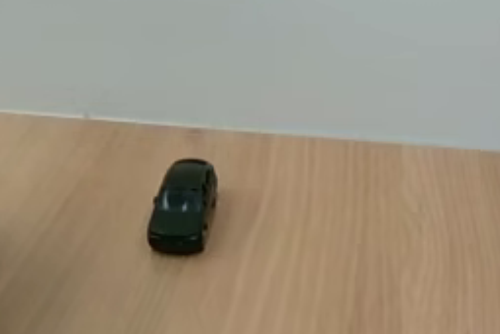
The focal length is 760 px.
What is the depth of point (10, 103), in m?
0.485
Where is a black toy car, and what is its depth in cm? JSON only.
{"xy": [179, 228], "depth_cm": 36.8}
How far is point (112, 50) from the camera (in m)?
0.463
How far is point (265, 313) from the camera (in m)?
0.341
